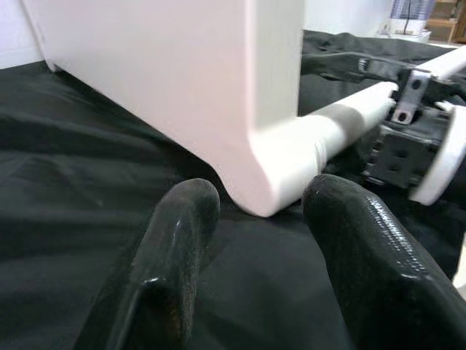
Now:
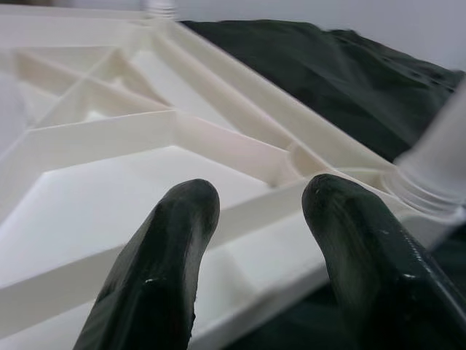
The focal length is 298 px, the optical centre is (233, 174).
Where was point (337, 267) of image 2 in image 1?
on the gripper
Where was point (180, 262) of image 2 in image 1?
on the gripper
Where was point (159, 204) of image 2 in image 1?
on the gripper
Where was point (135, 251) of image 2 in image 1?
on the gripper
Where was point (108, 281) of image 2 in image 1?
on the gripper
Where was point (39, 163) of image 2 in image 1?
out of view
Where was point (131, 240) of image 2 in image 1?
on the gripper
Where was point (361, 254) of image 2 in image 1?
on the gripper
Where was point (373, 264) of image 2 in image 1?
on the gripper
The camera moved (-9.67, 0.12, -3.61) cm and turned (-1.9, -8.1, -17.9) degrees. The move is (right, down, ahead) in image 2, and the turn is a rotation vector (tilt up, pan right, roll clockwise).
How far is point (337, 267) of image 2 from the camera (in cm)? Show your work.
Same point in image 1: it moves with the camera, so can't triangulate
Estimated depth ≈ 7.4 cm
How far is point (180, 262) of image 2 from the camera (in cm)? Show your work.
Same point in image 1: it moves with the camera, so can't triangulate
Estimated depth ≈ 6.3 cm
